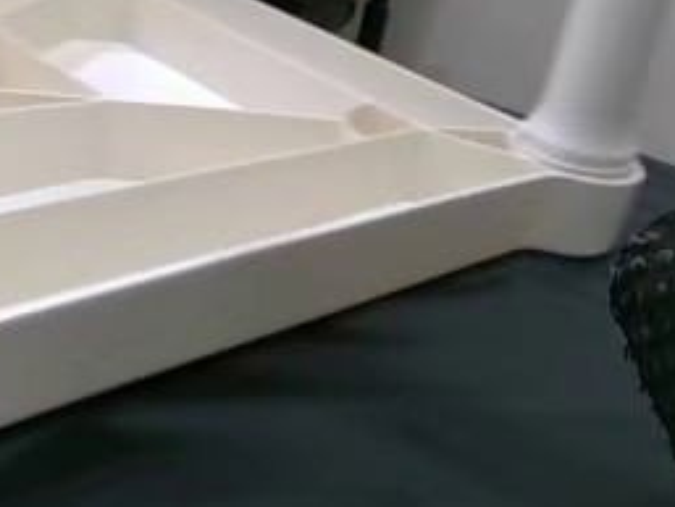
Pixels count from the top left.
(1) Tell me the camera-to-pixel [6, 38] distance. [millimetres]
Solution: Maybe 412 mm.
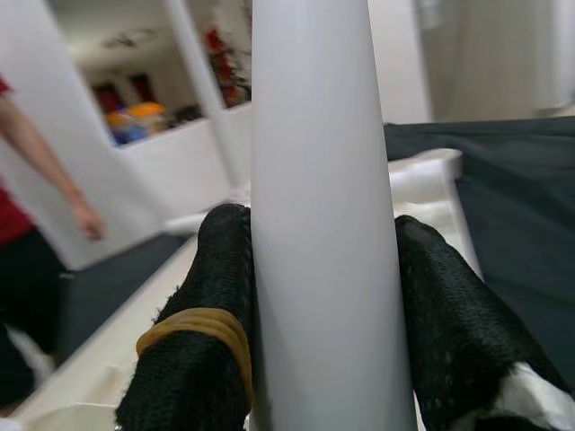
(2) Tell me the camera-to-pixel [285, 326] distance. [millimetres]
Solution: Maybe 70 mm.
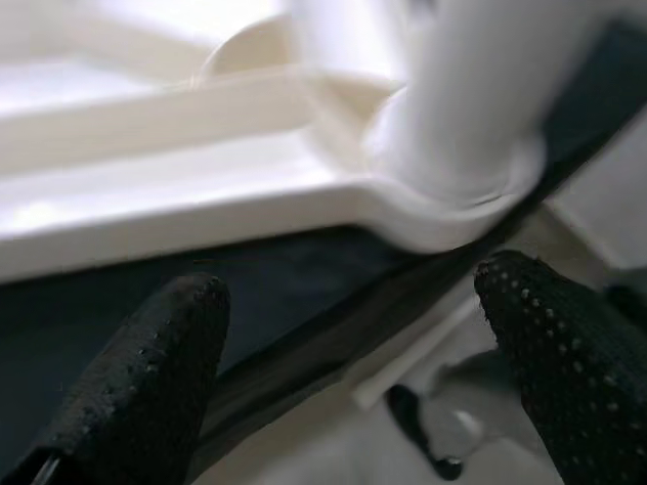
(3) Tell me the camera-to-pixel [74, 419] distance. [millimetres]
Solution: Maybe 56 mm.
